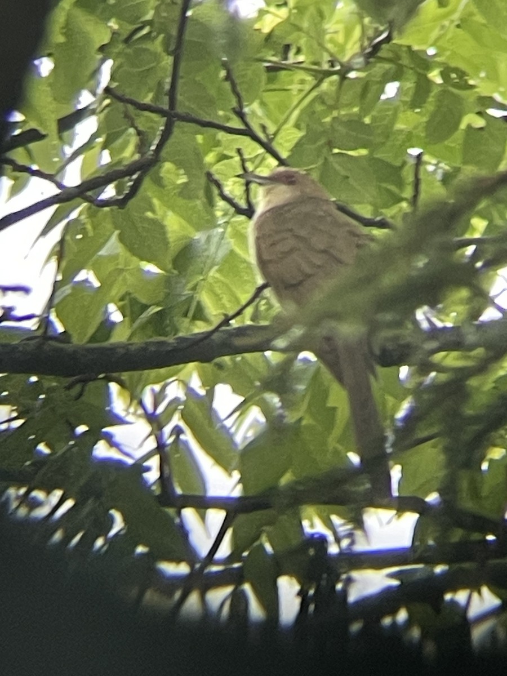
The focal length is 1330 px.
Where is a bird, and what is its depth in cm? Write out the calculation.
Position in the image: (300, 278)
Opposite edges: (278, 169), (389, 494)
Size in the image = √((389 - 278)² + (494 - 169)²) = 343 px
Actual size ≈ 26.0 cm
Distance = focal length · actual size / size in the image = 1330 · 26.0 / 343 = 100.8 cm
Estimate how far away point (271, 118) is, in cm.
102.3
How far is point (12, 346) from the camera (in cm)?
102.0
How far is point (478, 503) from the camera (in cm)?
93.2
